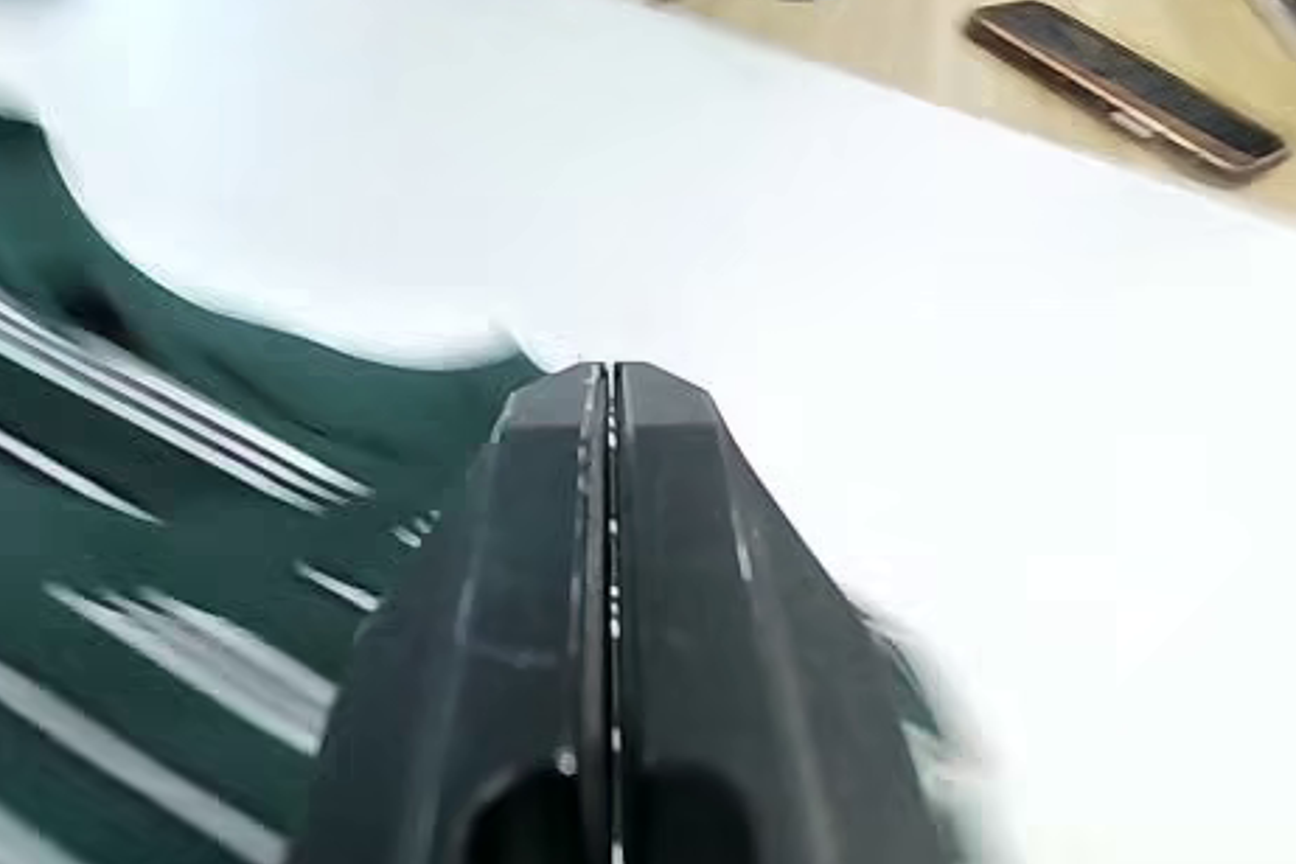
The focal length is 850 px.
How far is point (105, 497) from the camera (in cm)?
14.2
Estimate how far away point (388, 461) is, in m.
0.159
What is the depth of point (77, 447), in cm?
14.7
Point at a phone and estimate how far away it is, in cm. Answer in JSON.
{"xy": [1103, 77], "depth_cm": 38.4}
